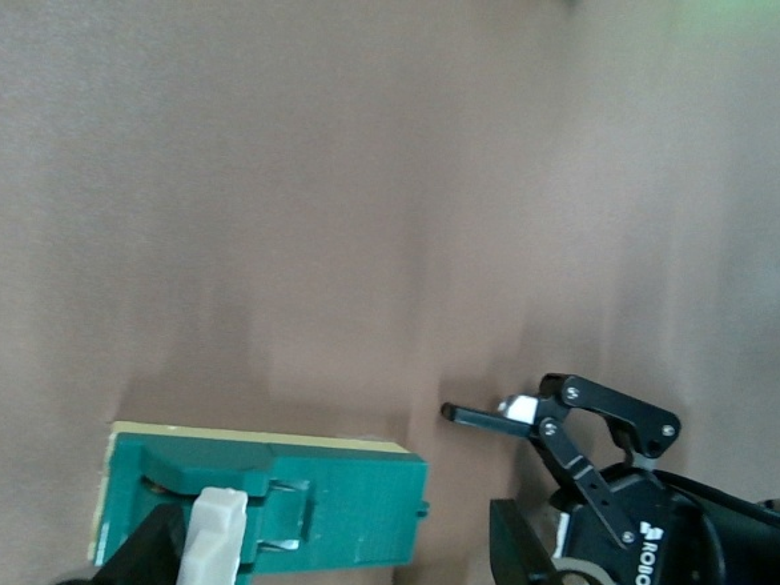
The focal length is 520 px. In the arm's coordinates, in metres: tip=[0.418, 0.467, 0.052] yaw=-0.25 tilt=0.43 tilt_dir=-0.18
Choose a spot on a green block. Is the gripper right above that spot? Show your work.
Green block: pixel (332, 512)
Where the gripper would land: (317, 486)
Error right in the image ≈ 0.006 m
Error up in the image ≈ -0.011 m
Image right, in the arm's axes = (cos(yaw), sin(yaw)) = (cos(-0.25), sin(-0.25)) = (0.969, -0.247)
Image up, in the arm's axes = (-sin(yaw), cos(yaw)) = (0.247, 0.969)
Move = error right * image right + error up * image up = 0.006 * (0.969, -0.247) + (-0.011) * (0.247, 0.969) = (0.003, -0.012) m
Target = tip + move = (0.418, 0.467) + (0.003, -0.012) = (0.421, 0.455) m
Distance to move = sqrt(0.003^2 + (-0.012)^2) = 0.012 m
Lined up (within 0.02 m)? 0.012 < 0.02, so yes
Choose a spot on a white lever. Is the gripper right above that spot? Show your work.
White lever: pixel (206, 561)
Where the gripper would land: (317, 486)
Error right in the image ≈ -0.042 m
Error up in the image ≈ 0.004 m
Image right, in the arm's axes = (cos(yaw), sin(yaw)) = (cos(-0.25), sin(-0.25)) = (0.969, -0.247)
Image up, in the arm's axes = (-sin(yaw), cos(yaw)) = (0.247, 0.969)
Move = error right * image right + error up * image up = -0.042 * (0.969, -0.247) + 0.004 * (0.247, 0.969) = (-0.040, 0.014) m
Target = tip + move = (0.418, 0.467) + (-0.040, 0.014) = (0.378, 0.481) m
Distance to move = sqrt((-0.040)^2 + 0.014^2) = 0.042 m
Lined up (within 0.02 m)? 0.042 >= 0.02, so no
